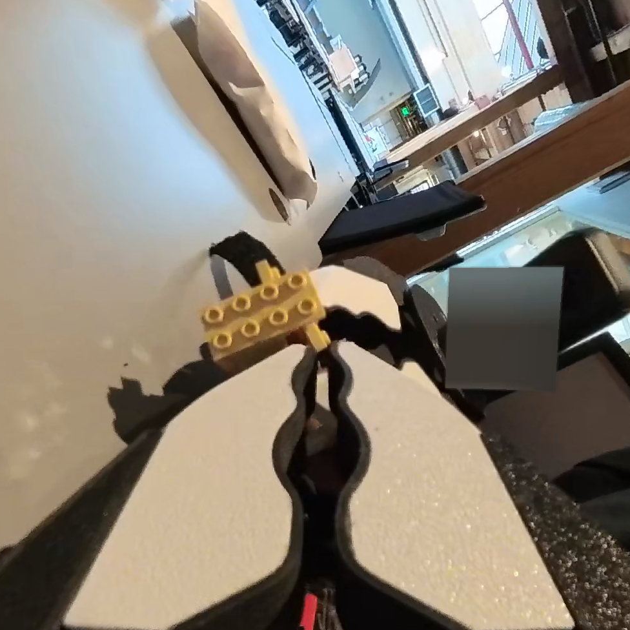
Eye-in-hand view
Input: Can you see whether the spot at pixel (221,281) or the spot at pixel (36,328) is farther from the camera?
Output: spot at pixel (221,281)
Input: What's the z-distance of the spot at pixel (188,435) from the camera in metres? No need to be exact.
Output: 0.09
Input: Now determine: the spot at pixel (619,430) or the spot at pixel (492,215), which is farther from the camera?
Output: spot at pixel (492,215)
